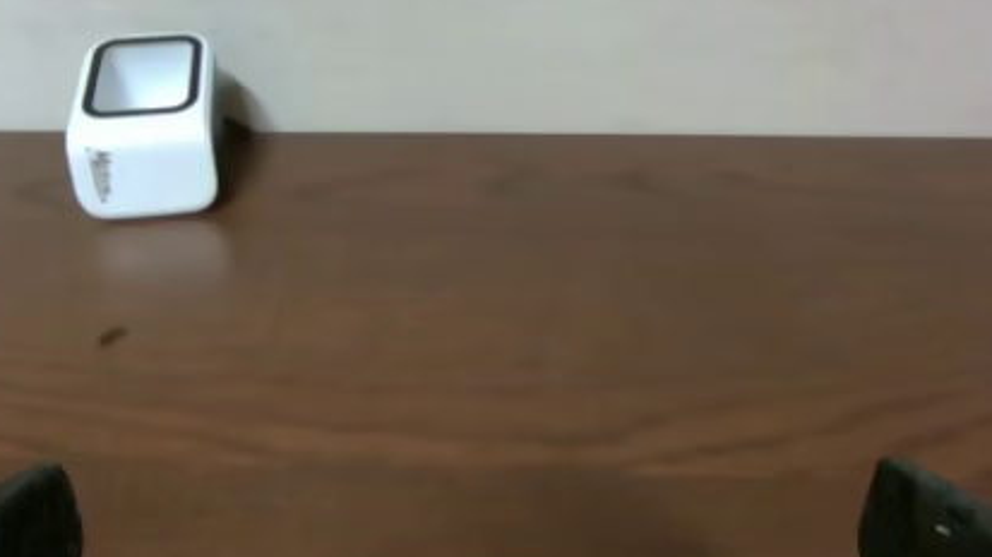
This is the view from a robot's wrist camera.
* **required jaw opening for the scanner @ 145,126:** 3 in
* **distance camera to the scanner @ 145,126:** 19 in
